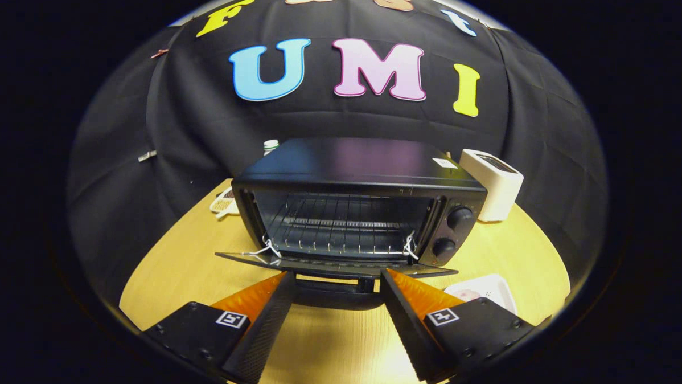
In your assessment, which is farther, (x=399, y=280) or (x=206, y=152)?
(x=206, y=152)

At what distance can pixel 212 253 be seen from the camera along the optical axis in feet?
1.020

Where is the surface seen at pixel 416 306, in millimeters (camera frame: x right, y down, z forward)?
(43, 74, 80)

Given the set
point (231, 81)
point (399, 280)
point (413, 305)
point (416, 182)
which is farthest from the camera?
point (231, 81)

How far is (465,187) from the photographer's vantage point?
0.190 metres

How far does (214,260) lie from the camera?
0.296 m

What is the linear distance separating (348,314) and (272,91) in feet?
2.538

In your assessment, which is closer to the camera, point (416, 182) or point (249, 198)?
point (416, 182)

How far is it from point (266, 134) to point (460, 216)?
2.285 ft

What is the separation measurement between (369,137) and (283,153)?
489mm

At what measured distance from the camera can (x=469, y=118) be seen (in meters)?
0.653

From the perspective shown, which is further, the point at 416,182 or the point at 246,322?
the point at 416,182

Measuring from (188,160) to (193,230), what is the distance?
431 millimetres

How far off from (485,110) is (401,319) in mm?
1033

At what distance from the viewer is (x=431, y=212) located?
21.2 cm

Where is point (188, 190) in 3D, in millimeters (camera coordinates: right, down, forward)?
(-691, -18, 636)

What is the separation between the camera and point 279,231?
0.311m

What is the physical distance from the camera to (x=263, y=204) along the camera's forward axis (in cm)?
25.1

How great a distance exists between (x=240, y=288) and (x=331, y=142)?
346mm

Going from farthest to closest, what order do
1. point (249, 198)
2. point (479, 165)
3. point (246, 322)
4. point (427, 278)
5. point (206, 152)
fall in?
point (206, 152) → point (479, 165) → point (427, 278) → point (249, 198) → point (246, 322)

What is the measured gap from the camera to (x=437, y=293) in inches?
3.59

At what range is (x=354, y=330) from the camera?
187 millimetres

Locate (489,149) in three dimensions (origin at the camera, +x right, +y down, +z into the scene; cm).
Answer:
(79.4, -26.8, 73.6)
